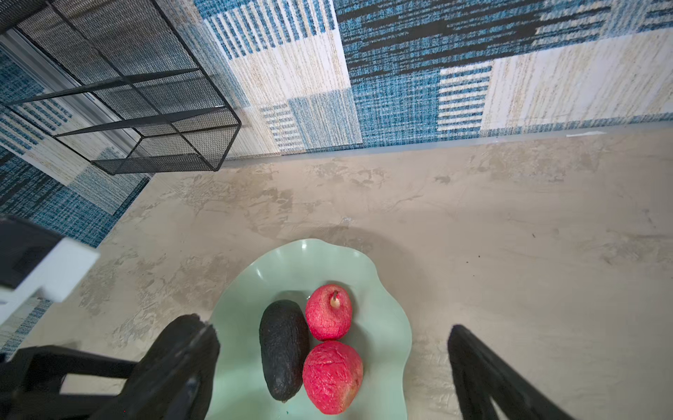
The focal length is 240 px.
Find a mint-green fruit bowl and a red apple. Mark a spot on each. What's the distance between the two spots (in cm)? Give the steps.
Mint-green fruit bowl: pixel (309, 263), depth ~ 29.5 cm
Red apple: pixel (333, 363), depth ~ 22.3 cm
Difference across the image ~ 7.8 cm
Depth difference = 29.5 - 22.3 = 7.2 cm
Total distance = sqrt(difference across the image**2 + depth difference**2) = sqrt(7.8**2 + 7.2**2) = 10.6 cm
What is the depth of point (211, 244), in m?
0.441
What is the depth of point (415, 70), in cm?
37.1
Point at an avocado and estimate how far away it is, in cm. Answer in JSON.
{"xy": [284, 328], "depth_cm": 25.8}
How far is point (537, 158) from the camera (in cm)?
34.6
